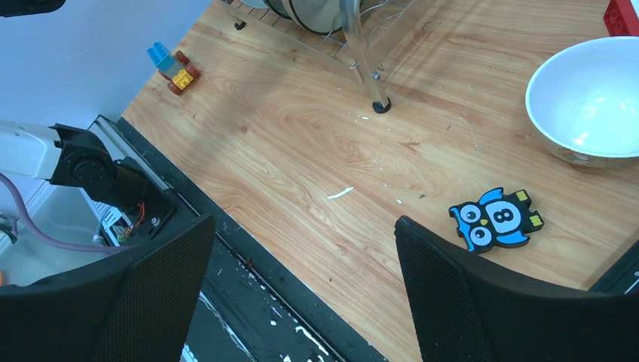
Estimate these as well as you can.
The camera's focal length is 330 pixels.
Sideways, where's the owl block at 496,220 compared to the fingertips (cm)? Close to 17.0 cm right.
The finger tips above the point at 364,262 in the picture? Yes.
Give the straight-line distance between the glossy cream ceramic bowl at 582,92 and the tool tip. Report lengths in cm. About 31.3 cm from the glossy cream ceramic bowl at 582,92.
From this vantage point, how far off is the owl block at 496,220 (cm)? The owl block at 496,220 sits about 29.5 cm away.
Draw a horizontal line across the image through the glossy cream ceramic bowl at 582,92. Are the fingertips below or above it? In the image, the fingertips are below the glossy cream ceramic bowl at 582,92.
